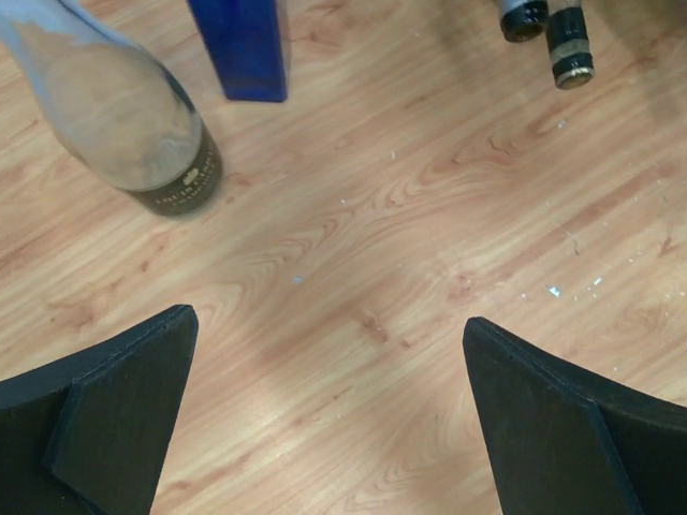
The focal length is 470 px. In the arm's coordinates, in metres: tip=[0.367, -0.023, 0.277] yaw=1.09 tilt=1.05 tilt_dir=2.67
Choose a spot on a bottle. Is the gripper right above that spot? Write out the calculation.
Bottle: at (115, 104)
Where the gripper would land: (332, 336)
Offset right in the image ≈ -0.116 m
Offset up in the image ≈ 0.114 m
Image right, in the arm's axes = (cos(yaw), sin(yaw)) = (cos(1.09), sin(1.09)) = (0.462, 0.887)
Image up, in the arm's axes = (-sin(yaw), cos(yaw)) = (-0.887, 0.462)
Move = offset right * image right + offset up * image up = -0.116 * (0.462, 0.887) + 0.114 * (-0.887, 0.462) = (-0.155, -0.050) m
Goal = tip + move = (0.367, -0.023) + (-0.155, -0.050) = (0.212, -0.073) m
Length of the move = sqrt((-0.155)^2 + (-0.050)^2) = 0.163 m
Lined up (within 0.02 m)? 0.163 >= 0.02, so no
